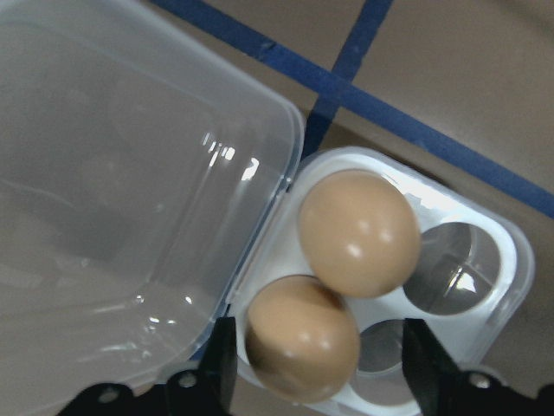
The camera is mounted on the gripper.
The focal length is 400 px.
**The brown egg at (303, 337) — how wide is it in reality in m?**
Roughly 0.043 m.

